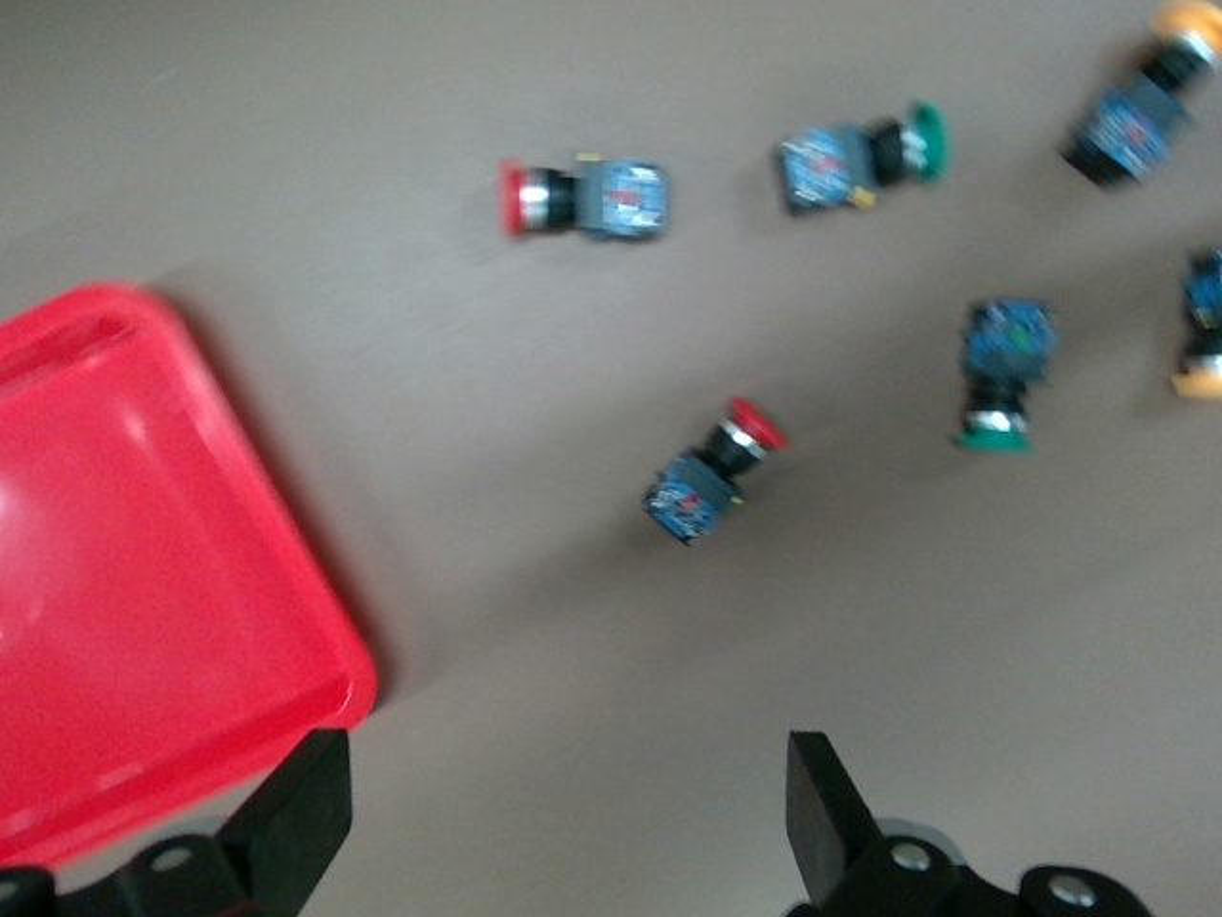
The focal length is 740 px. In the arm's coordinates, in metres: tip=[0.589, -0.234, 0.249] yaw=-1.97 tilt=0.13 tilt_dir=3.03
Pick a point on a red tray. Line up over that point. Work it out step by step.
Red tray: pixel (180, 640)
Spot straight below the gripper: (580, 482)
Error right in the image ≈ -0.230 m
Error up in the image ≈ -0.084 m
Image right, in the arm's axes = (cos(yaw), sin(yaw)) = (cos(-1.97), sin(-1.97)) = (-0.389, -0.921)
Image up, in the arm's axes = (-sin(yaw), cos(yaw)) = (0.921, -0.389)
Move = error right · image right + error up · image up = -0.230 · (-0.389, -0.921) + (-0.084) · (0.921, -0.389) = (0.012, 0.245) m
Target = tip + move = (0.589, -0.234) + (0.012, 0.245) = (0.601, 0.011) m
Length of the move = √(0.012² + 0.245²) = 0.245 m
Lined up already (within 0.02 m)? 0.245 ≥ 0.02, so no
